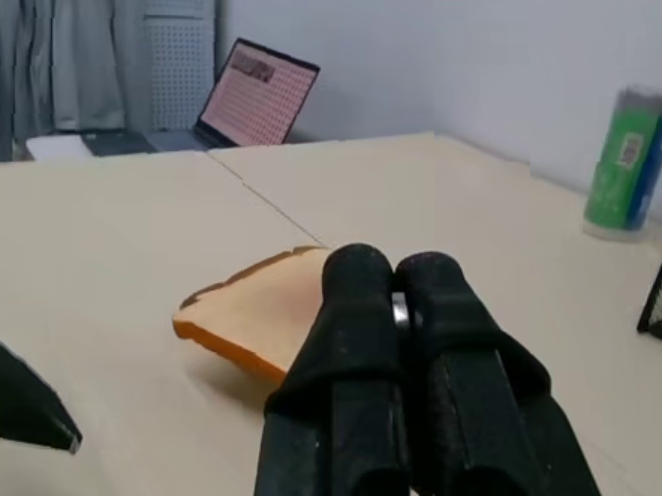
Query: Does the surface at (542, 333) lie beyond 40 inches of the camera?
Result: no
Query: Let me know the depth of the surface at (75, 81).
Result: 48.7 inches
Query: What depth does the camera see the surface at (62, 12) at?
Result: 46.6 inches
